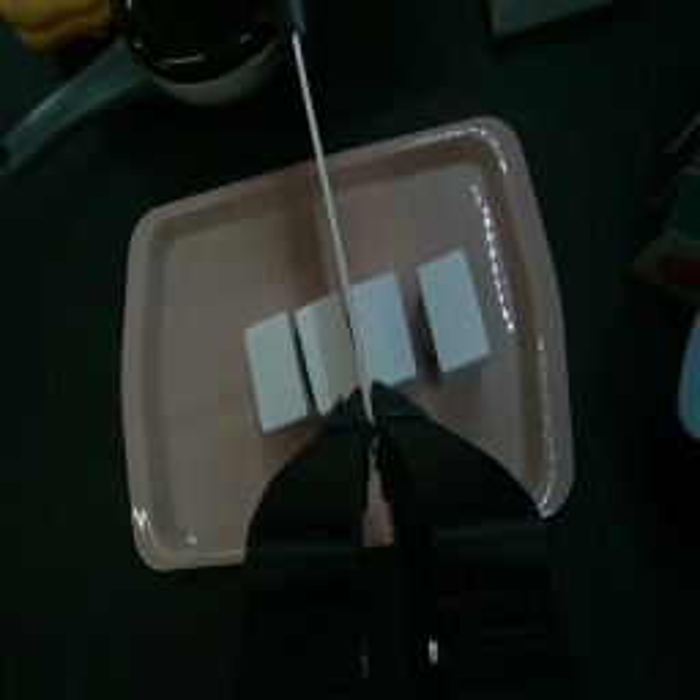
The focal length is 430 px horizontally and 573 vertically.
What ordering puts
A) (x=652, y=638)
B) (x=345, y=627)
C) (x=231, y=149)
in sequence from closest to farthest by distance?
(x=345, y=627) → (x=652, y=638) → (x=231, y=149)

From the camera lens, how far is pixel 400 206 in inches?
9.21

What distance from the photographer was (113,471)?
238mm

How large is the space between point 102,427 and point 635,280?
0.946ft

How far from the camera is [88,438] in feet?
0.804

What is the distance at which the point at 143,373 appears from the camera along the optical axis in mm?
236

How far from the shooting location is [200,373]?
0.774 feet

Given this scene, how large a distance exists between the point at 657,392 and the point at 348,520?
7.32 inches

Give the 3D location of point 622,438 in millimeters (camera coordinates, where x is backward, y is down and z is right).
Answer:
(-195, 30, 125)

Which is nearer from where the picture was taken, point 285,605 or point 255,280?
point 285,605

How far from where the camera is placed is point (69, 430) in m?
0.249

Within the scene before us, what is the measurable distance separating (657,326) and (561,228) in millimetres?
56

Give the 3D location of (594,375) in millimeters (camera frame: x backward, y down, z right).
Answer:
(-201, 9, 116)

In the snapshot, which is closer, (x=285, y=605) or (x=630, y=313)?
(x=285, y=605)

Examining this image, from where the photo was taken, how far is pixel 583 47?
230mm

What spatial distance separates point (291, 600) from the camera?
7.1 cm

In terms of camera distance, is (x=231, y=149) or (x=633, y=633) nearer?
(x=633, y=633)

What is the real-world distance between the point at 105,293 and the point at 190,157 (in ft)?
0.268

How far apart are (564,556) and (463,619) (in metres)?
0.149

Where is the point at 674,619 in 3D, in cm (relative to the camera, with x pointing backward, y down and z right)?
(-18.0, 8.5, 13.7)

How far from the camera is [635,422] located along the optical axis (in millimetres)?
195

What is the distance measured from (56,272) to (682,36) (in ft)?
1.222

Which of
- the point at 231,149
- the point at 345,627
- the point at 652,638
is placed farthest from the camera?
the point at 231,149
